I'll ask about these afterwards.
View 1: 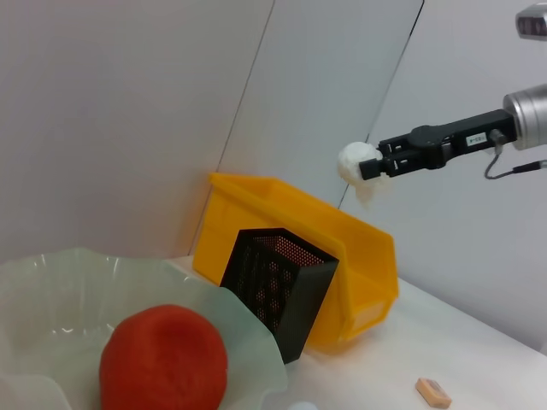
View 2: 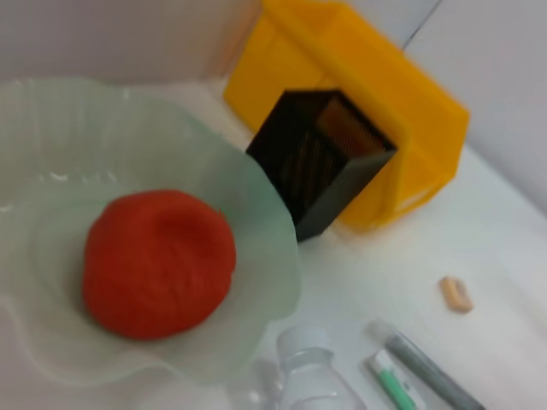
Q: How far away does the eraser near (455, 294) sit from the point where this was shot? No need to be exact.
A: I'd say 0.50 m.
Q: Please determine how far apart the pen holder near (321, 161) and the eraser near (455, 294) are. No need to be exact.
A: Close to 0.22 m.
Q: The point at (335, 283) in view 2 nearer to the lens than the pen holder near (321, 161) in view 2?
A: no
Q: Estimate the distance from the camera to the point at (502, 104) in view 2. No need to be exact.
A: 0.79 m from the camera.
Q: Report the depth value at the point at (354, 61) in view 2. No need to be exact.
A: Roughly 0.57 m.
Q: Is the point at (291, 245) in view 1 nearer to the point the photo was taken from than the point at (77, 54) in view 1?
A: no
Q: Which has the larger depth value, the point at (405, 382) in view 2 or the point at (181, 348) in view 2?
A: The farther one is the point at (405, 382) in view 2.
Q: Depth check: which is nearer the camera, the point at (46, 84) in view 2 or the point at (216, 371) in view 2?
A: It's the point at (216, 371) in view 2.
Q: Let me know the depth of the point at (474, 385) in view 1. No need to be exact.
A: About 0.60 m from the camera.
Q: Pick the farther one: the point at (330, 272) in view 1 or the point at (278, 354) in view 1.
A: The point at (330, 272) in view 1 lies farther out.
